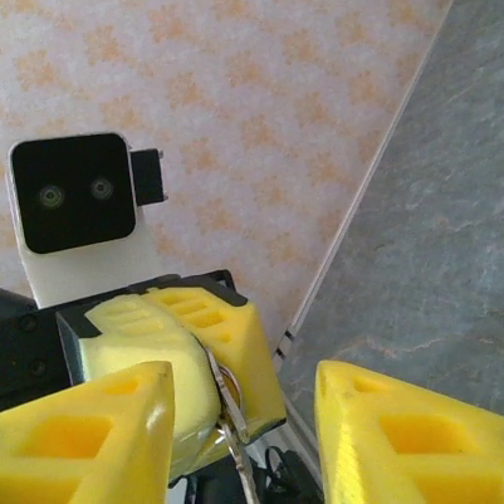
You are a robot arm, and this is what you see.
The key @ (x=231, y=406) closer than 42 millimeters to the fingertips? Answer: Yep.
